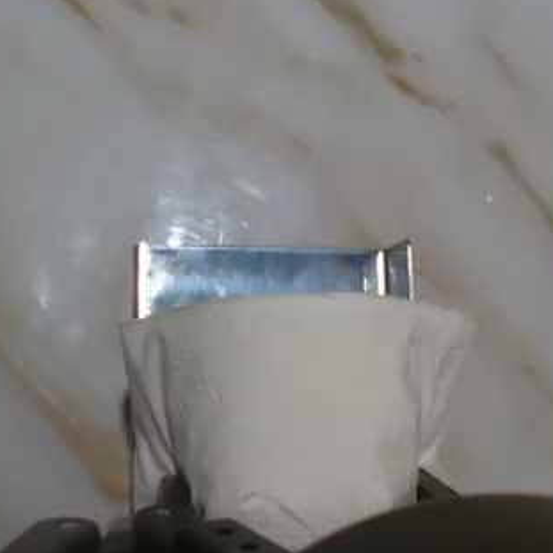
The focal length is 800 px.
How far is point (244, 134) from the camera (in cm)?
31.3
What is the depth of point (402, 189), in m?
0.31
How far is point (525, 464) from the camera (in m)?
0.30
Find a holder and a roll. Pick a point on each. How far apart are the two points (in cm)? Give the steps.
Holder: at (272, 274), depth ≈ 30.0 cm
Roll: at (283, 415), depth ≈ 17.1 cm
Offset in the image plane ≈ 3.9 cm
Depth offset = 30.0 - 17.1 = 12.9 cm
Total distance = sqrt(offset in the image plane^2 + depth offset^2) = sqrt(3.9^2 + 12.9^2) = 13.5 cm
